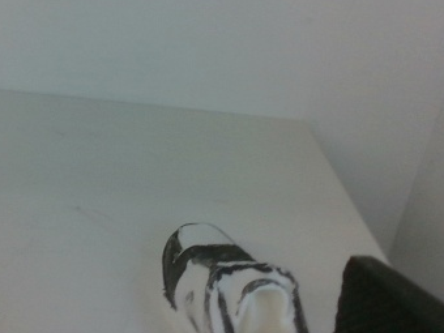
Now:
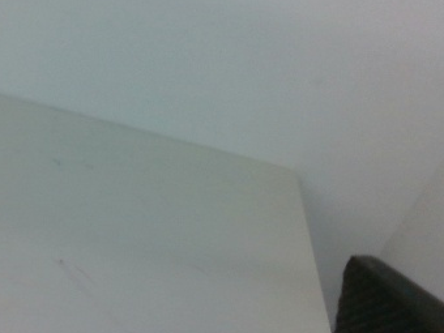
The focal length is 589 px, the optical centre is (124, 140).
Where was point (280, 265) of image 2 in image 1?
[307, 193]
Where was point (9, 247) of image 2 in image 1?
[22, 201]
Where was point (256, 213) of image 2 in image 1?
[273, 156]
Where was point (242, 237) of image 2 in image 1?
[262, 174]
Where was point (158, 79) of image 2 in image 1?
[151, 45]
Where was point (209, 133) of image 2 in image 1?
[212, 96]
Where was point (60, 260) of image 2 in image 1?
[77, 206]
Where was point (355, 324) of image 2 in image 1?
on the gripper
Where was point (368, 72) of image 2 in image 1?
[359, 3]
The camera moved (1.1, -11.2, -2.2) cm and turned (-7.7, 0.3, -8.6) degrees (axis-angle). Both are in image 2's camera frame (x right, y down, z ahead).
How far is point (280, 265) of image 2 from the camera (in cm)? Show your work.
Match in image 1: (307, 193)
Lens distortion: small
With the camera's turn undone = (307, 193) rotated by (7.7, -0.3, 8.6) degrees = (299, 140)
Disparity in y = 140 − 265 = -125 px
Pixels from centre = 140 − 140 = 0 px
Depth = (focal length × move down − pixels from centre × move ahead) / disparity = (589 × (-11.2) − 0 × (-2.2)) / (-125) = (-6596.8 − 0) / (-125) = -6596.8 / (-125) = 52.8 cm
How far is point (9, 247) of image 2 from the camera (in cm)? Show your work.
Match in image 1: (22, 201)
Lens distortion: small
With the camera's turn undone = (22, 201) rotated by (7.7, -0.3, 8.6) degrees = (17, 106)
Disparity in y = 106 − 247 = -141 px
Pixels from centre = 106 − 140 = -34 px
Depth = (focal length × move down − pixels from centre × move ahead) / disparity = (589 × (-11.2) − (-34) × (-2.2)) / (-141) = (-6596.8 − 74.8) / (-141) = -6671.6 / (-141) = 47.3 cm
